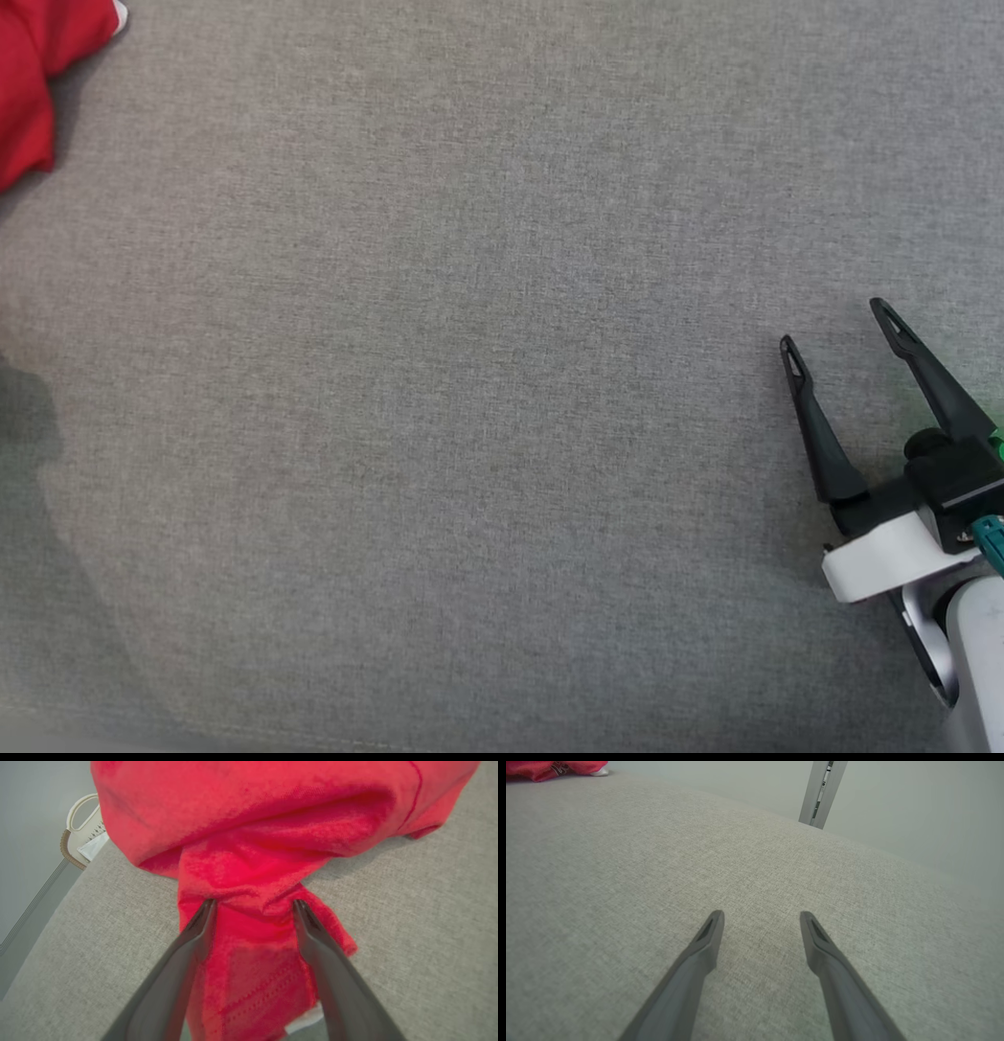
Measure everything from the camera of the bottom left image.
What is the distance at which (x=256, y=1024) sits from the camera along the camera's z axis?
0.087 m

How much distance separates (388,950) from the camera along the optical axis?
0.093 metres

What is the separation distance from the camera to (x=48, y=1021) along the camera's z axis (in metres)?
0.106

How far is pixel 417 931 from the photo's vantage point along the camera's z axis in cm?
9.4

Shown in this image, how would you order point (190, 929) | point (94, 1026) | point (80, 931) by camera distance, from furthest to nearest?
point (80, 931) > point (94, 1026) > point (190, 929)

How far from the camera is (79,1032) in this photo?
10.1 centimetres

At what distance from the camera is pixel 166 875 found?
119 mm

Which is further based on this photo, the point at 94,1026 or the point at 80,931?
the point at 80,931

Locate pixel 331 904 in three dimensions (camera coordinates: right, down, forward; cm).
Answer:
(4.5, 0.6, 10.4)

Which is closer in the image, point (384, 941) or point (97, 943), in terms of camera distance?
point (384, 941)

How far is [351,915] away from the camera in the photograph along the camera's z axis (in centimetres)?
10.0

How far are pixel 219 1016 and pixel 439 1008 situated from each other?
104 mm

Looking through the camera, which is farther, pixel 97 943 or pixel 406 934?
pixel 97 943

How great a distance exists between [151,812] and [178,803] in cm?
1.6

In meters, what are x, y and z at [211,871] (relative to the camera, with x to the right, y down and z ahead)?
(-0.020, -0.012, 0.098)

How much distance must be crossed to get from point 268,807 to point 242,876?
3.9 centimetres

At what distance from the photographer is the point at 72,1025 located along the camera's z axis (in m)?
0.103

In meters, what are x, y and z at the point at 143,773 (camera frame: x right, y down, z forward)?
(-0.047, -0.054, 0.082)

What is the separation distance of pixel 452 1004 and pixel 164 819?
0.518 feet

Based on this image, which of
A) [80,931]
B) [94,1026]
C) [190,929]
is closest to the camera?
[190,929]

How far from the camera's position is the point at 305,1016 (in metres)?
0.085

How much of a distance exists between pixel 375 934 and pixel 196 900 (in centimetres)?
9.6

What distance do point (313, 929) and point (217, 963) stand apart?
0.051 meters
